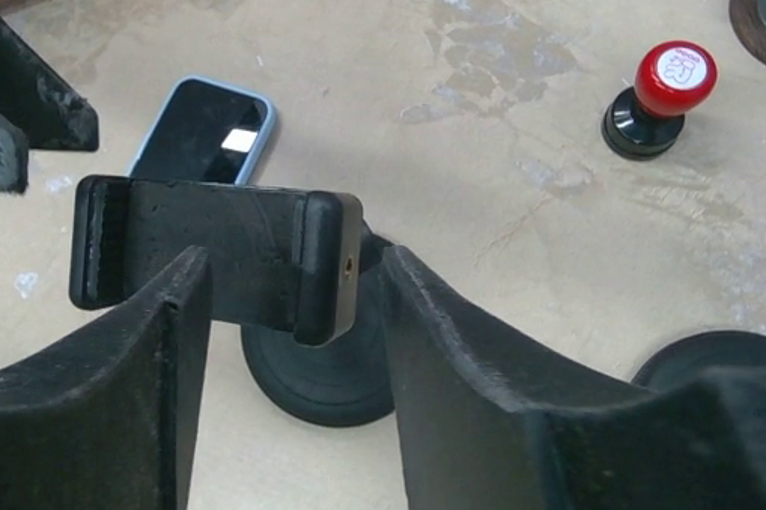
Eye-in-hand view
The phone at column 214, row 125 appears at a camera distance of 42.7 centimeters.
The side offset from the fingertips to the phone at column 214, row 125 works out to 5.7 centimeters to the left.
